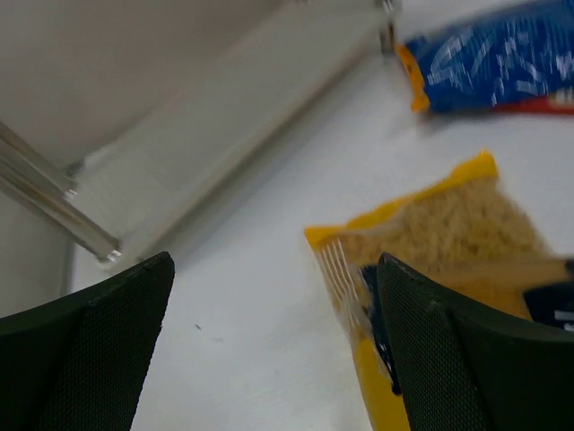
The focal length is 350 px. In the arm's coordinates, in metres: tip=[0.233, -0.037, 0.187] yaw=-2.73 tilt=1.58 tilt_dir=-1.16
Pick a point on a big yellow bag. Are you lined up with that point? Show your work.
Big yellow bag: pixel (439, 228)
Spot straight below the gripper: (351, 377)
Offset right in the image ≈ 0.089 m
Offset up in the image ≈ 0.092 m
Image right, in the arm's axes = (cos(yaw), sin(yaw)) = (cos(-2.73), sin(-2.73)) = (-0.916, -0.400)
Image up, in the arm's axes = (-sin(yaw), cos(yaw)) = (0.400, -0.916)
Move = offset right · image right + offset up · image up = 0.089 · (-0.916, -0.400) + 0.092 · (0.400, -0.916) = (-0.045, -0.120) m
Goal = tip + move = (0.233, -0.037) + (-0.045, -0.120) = (0.188, -0.157) m
Distance to move = √((-0.045)² + (-0.120)²) = 0.128 m
Lined up (within 0.02 m)? 0.128 ≥ 0.02, so no
